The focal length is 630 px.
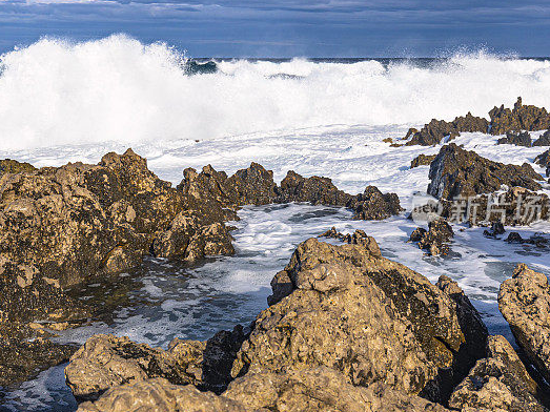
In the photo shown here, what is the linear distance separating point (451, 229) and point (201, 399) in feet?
30.6

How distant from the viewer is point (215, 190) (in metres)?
14.5

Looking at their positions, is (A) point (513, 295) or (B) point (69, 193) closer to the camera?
(A) point (513, 295)

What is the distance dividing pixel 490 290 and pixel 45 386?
238 inches

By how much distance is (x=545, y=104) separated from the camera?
36.5m

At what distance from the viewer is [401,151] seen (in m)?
20.6

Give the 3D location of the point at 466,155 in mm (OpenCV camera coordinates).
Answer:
(4334, -1160, 14697)

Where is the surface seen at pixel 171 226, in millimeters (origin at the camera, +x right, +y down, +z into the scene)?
(-1815, 361, 10934)

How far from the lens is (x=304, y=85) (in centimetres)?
3600

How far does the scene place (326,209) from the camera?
14100mm

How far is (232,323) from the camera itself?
771 centimetres

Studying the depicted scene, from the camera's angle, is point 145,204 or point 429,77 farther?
point 429,77

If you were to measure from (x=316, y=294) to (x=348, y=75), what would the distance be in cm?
3747

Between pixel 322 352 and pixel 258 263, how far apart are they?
549 centimetres

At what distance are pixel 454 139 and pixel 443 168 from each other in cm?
835

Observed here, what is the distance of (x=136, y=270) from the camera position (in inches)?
385

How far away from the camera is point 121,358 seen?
16.1 ft

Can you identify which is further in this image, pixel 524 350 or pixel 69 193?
pixel 69 193

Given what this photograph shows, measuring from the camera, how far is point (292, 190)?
15.0 metres

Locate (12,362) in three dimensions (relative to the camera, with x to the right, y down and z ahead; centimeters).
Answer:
(-270, 161, 626)

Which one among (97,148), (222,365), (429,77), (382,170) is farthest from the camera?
(429,77)

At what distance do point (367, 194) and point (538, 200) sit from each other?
3329 millimetres

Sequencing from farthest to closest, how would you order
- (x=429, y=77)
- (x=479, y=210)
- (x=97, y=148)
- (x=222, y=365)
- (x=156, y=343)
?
1. (x=429, y=77)
2. (x=97, y=148)
3. (x=479, y=210)
4. (x=156, y=343)
5. (x=222, y=365)
